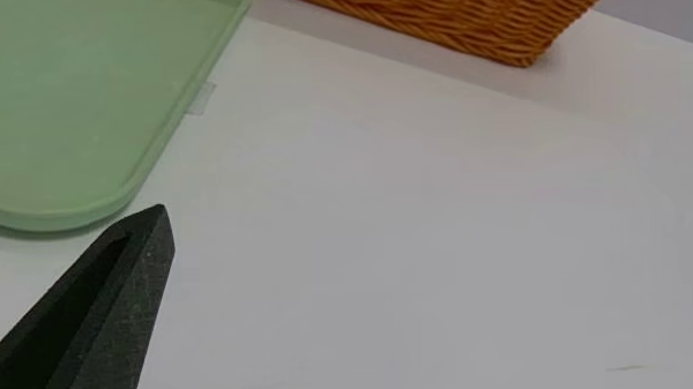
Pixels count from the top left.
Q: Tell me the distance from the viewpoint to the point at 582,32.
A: 55.8 cm
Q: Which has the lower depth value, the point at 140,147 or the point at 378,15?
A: The point at 140,147
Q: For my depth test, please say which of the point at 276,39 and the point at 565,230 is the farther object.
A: The point at 276,39
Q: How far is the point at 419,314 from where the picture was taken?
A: 27.3 cm
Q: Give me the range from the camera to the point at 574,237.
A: 33.6 cm
